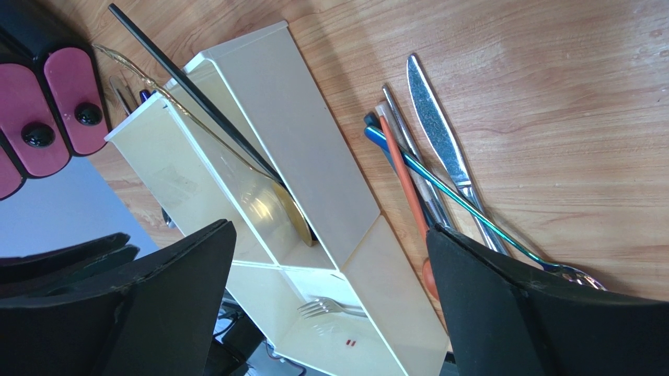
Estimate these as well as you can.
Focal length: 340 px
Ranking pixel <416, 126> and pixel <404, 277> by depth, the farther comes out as pixel <404, 277>.
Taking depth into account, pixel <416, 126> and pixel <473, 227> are 0.089 meters apart.
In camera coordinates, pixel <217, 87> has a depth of 0.239 meters.
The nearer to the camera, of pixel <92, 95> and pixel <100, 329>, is pixel <100, 329>.
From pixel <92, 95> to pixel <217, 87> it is 0.304 meters.
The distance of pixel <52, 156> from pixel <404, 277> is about 0.473 meters.
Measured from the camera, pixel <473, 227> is 0.249 meters away.
